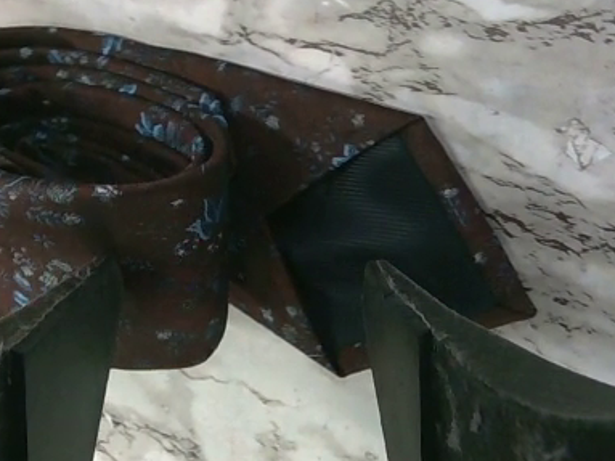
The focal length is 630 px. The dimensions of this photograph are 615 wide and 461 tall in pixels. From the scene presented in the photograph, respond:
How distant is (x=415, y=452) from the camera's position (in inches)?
3.96

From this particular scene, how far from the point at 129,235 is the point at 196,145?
0.116 feet

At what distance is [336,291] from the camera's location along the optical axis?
0.179m

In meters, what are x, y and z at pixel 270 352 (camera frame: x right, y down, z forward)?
(-0.012, 0.040, 0.210)

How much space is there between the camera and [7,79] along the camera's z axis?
6.99 inches

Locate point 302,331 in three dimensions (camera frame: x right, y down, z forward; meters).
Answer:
(-0.002, 0.029, 0.187)

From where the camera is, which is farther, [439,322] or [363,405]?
[363,405]

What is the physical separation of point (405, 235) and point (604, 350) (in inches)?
2.16

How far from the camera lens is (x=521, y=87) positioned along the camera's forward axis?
0.147 meters

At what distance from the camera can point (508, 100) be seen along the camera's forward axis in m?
0.149

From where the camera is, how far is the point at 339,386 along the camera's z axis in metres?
0.201

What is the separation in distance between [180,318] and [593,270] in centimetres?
10.1

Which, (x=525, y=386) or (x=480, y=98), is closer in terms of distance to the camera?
(x=525, y=386)

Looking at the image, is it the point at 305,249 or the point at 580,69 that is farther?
the point at 305,249

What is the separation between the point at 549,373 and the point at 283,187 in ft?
0.340

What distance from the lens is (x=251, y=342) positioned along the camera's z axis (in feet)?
0.696

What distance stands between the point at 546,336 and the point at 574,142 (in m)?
0.050

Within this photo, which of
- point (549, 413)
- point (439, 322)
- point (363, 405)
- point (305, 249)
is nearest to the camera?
point (549, 413)

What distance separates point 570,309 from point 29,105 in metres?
0.158

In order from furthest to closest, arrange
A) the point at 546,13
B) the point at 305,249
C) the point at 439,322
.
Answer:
the point at 305,249 > the point at 546,13 > the point at 439,322

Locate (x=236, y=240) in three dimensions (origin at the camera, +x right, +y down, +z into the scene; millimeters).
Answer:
(-21, 3, 187)

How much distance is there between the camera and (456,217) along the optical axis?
15.8 centimetres

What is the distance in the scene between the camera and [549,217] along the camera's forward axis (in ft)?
0.505
